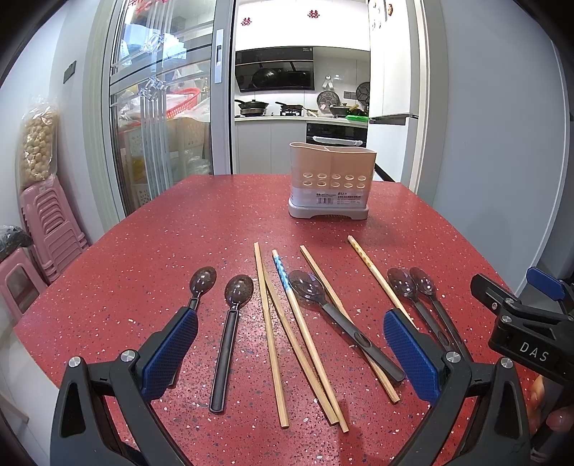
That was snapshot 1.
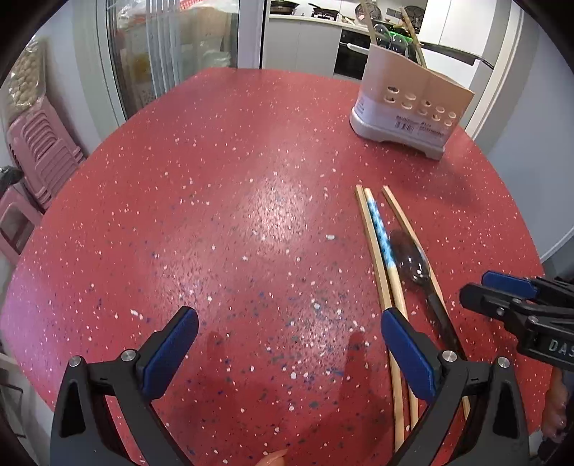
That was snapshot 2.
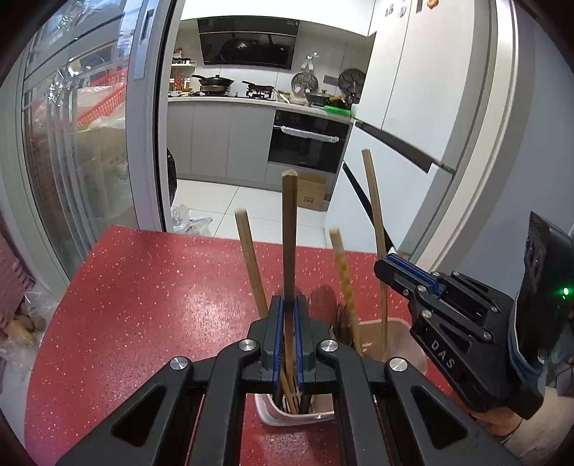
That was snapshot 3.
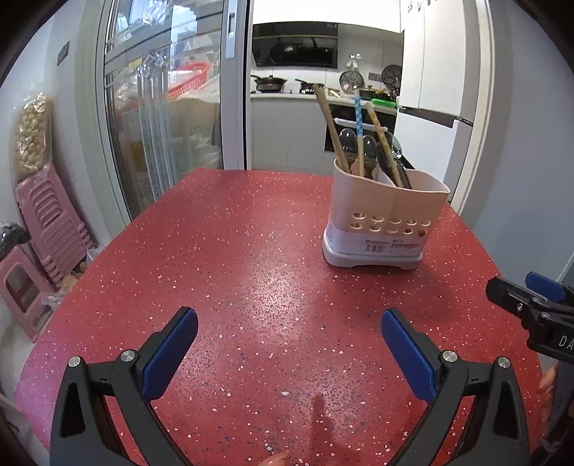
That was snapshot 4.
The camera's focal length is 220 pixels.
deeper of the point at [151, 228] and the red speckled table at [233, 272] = point at [151, 228]
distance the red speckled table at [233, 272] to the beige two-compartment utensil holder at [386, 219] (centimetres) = 20.7
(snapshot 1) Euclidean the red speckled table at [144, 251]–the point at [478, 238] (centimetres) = 101.1
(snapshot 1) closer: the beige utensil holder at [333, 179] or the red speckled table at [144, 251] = red speckled table
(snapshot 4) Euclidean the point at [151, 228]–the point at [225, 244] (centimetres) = 16.8
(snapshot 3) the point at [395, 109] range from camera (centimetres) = 63.7
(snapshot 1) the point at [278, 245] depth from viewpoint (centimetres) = 32.5
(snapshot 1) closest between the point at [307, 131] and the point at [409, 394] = point at [409, 394]
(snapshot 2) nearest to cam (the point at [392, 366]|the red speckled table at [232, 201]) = point at [392, 366]
